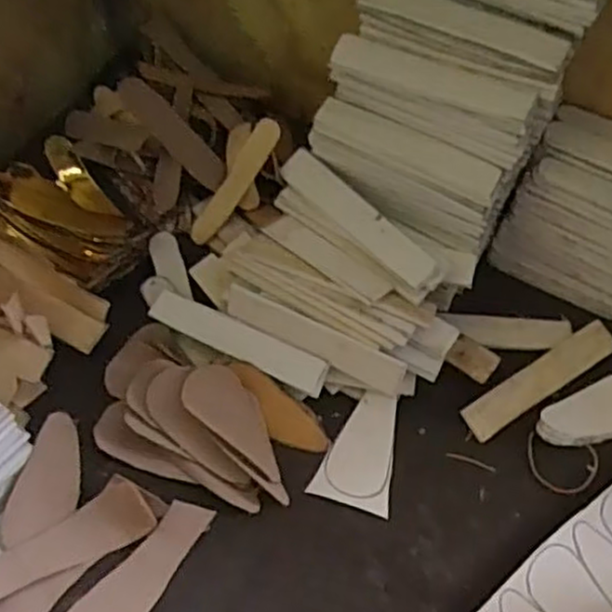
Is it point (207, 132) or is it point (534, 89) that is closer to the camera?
point (534, 89)

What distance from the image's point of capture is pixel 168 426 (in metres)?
0.37

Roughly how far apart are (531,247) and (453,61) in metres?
0.13

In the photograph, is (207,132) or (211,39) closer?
(207,132)

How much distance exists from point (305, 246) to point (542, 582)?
0.696 ft

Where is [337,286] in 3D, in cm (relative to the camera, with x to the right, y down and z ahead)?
(1.7, -1.0, 38.7)

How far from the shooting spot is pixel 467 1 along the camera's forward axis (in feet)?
1.21

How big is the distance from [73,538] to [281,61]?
324 mm

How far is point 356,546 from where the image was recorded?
35.8 cm

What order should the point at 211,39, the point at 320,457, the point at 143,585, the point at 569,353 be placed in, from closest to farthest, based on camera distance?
the point at 143,585, the point at 320,457, the point at 569,353, the point at 211,39

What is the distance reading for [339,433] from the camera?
0.39 m

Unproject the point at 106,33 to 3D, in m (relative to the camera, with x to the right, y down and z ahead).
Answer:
(-0.145, -0.198, 0.522)

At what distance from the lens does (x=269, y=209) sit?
1.471 feet

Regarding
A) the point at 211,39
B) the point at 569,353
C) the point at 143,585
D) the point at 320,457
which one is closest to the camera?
the point at 143,585

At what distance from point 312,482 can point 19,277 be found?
0.20 metres

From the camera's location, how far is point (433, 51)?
0.37 metres

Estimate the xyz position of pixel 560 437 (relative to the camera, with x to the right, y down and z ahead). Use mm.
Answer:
(137, 71, 384)

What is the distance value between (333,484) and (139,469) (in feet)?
0.33

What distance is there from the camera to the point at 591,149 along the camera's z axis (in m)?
0.39

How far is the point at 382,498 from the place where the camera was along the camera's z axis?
37.1 centimetres

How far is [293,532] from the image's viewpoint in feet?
1.18

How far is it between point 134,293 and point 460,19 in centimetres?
23.3

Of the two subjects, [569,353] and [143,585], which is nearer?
[143,585]
